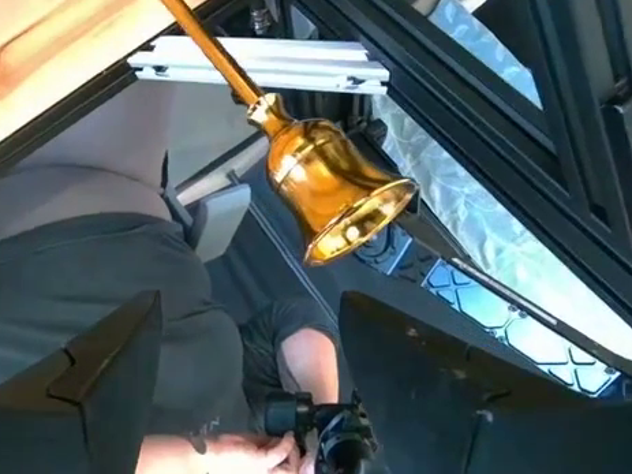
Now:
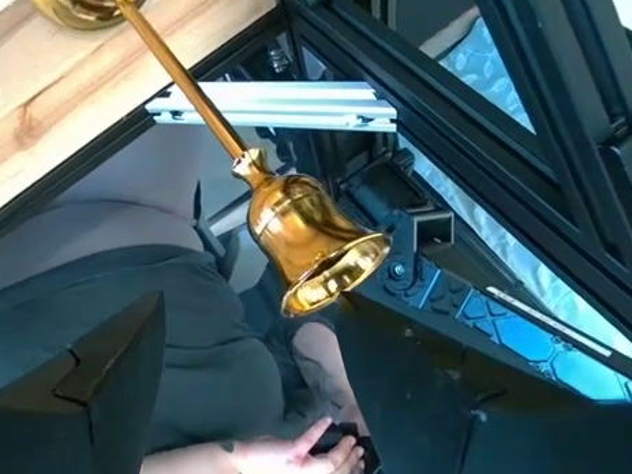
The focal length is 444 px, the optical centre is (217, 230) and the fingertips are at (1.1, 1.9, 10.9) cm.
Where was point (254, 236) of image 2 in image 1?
[274, 186]
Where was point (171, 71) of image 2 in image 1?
[175, 12]
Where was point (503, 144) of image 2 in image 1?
[497, 108]
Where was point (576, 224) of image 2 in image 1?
[565, 185]
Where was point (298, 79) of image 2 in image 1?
[286, 38]
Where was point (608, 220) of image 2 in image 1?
[598, 180]
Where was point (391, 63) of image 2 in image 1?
[388, 23]
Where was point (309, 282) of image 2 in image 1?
[331, 230]
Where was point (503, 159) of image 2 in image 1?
[496, 122]
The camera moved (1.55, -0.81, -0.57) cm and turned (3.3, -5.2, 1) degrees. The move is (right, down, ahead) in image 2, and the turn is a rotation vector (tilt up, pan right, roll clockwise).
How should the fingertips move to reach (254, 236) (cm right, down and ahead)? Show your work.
In image 1: (274, 186)
Lens distortion: small
Without the rotation = (274, 186) rotated by (-3.3, 5.2, -1) degrees = (315, 210)
Disparity in x = 315 − 254 = 61 px
Pixels from centre = 315 − 217 = 98 px
Depth = (focal length × move right − pixels from centre × move ahead) / disparity = (444 × 1.55 − 98 × (-0.57)) / 61 = (688.2 − (-55.86)) / 61 = 744.06 / 61 = 12.2 cm
Right of the camera = (x − centre x) × depth / focal length = (254 − 217) × 12.2 / 444 = 1.0 cm
Down from the camera = (y − centre y) × depth / focal length = (236 − 230) × 12.2 / 444 = 0.2 cm
From the fingertips = (right, down, depth) − fingertips = (1.0, 0.2, 12.2) − (1.1, 1.9, 10.9) = (-0.1, -1.7, 1.3) cm
If I closed now, would that point be between the fingertips? no
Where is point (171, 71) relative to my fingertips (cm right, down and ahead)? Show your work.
In image 1: (175, 12)
Lens distortion: small
Without the rotation = (175, 12) rotated by (-3.3, 5.2, -1) degrees = (213, 44)
Disparity in x = 213 − 171 = 42 px
Pixels from centre = 213 − 217 = -4 px
Depth = (focal length × move right − pixels from centre × move ahead) / disparity = (444 × 1.55 − (-4) × (-0.57)) / 42 = (688.2 − 2.28) / 42 = 685.92 / 42 = 16.3 cm
Right of the camera = (x − centre x) × depth / focal length = (171 − 217) × 16.3 / 444 = -1.7 cm
Down from the camera = (y − centre y) × depth / focal length = (71 − 230) × 16.3 / 444 = -5.8 cm
From the fingertips = (right, down, depth) − fingertips = (-1.7, -5.8, 16.3) − (1.1, 1.9, 10.9) = (-2.8, -7.7, 5.4) cm
If I closed now, would that point be between the fingertips? no
